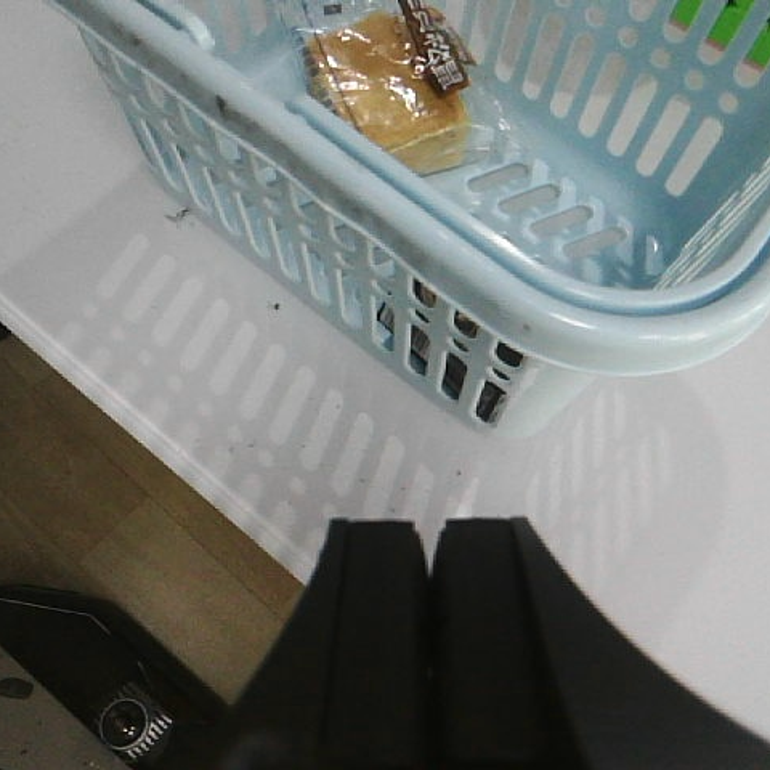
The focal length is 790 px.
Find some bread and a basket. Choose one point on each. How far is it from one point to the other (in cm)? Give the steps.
Bread: pixel (364, 79), depth ~ 40.0 cm
Basket: pixel (685, 153), depth ~ 41.1 cm
Gap across the image ~ 16.9 cm
Depth gap = 41.1 - 40.0 = 1.1 cm
Distance = sqrt(gap across the image**2 + depth gap**2) = sqrt(16.9**2 + 1.1**2) = 16.9 cm
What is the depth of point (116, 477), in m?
1.144
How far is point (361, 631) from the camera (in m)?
0.086
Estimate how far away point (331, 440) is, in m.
0.379
